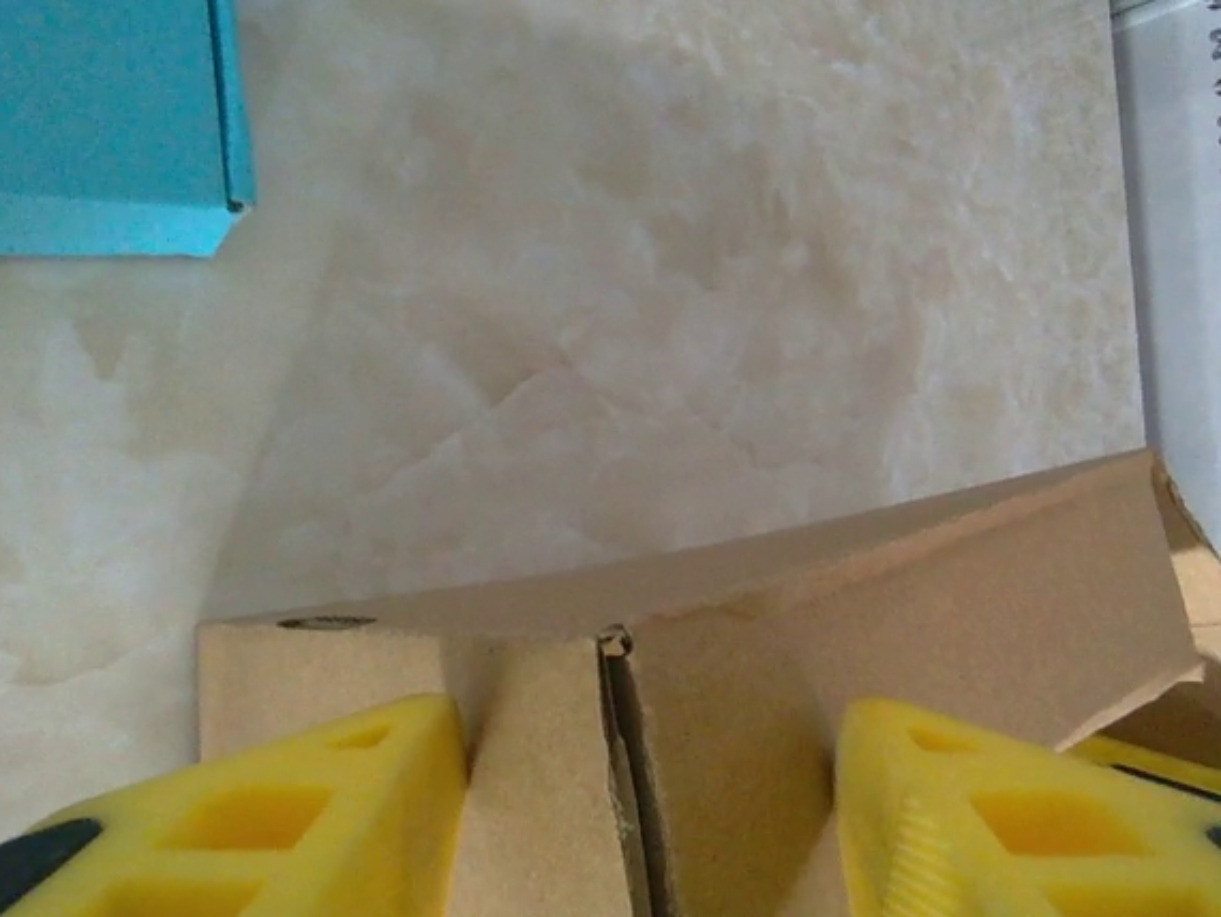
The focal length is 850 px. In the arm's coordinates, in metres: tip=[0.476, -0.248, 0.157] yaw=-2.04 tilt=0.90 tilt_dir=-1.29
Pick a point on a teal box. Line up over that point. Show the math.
Teal box: pixel (110, 140)
Spot straight below the gripper: (648, 738)
Offset right in the image ≈ -0.039 m
Offset up in the image ≈ 0.095 m
Image right, in the arm's axes = (cos(yaw), sin(yaw)) = (cos(-2.04), sin(-2.04)) = (-0.452, -0.892)
Image up, in the arm's axes = (-sin(yaw), cos(yaw)) = (0.892, -0.452)
Move = offset right × image right + offset up × image up = -0.039 × (-0.452, -0.892) + 0.095 × (0.892, -0.452) = (0.102, -0.008) m
Goal = tip + move = (0.476, -0.248) + (0.102, -0.008) = (0.578, -0.256) m
Distance to move = √(0.102² + (-0.008)²) = 0.102 m
Already lined up (within 0.02 m)? 0.102 ≥ 0.02, so no
